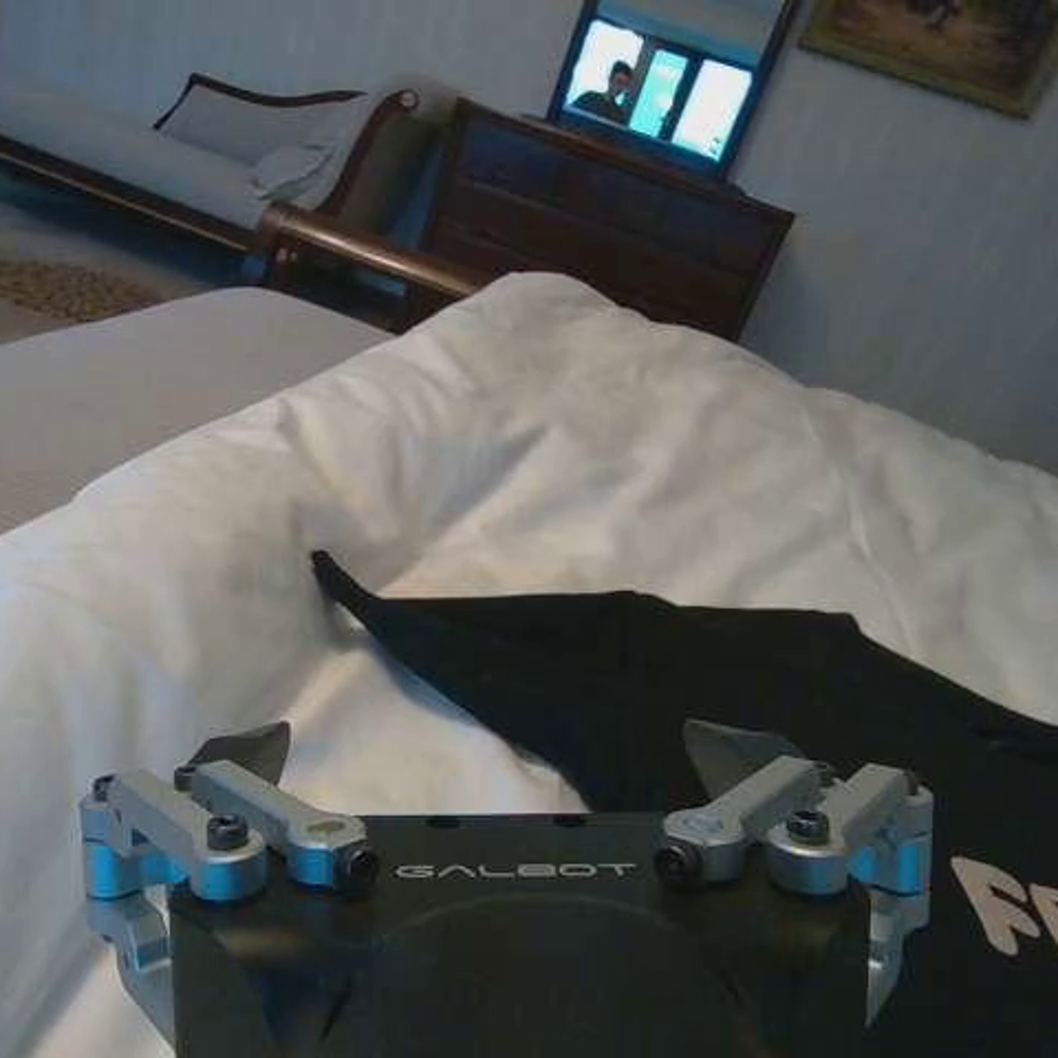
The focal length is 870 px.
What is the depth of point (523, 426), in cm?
70.4
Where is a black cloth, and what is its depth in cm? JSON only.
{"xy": [594, 682], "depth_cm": 42.7}
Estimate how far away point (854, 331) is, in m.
3.264
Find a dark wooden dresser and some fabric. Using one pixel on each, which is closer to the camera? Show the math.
Dark wooden dresser: at (534, 197), depth ≈ 288.4 cm
Fabric: at (538, 441), depth ≈ 70.0 cm
Comparison: 70.0 < 288.4
Closer: fabric
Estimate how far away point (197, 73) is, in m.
3.458
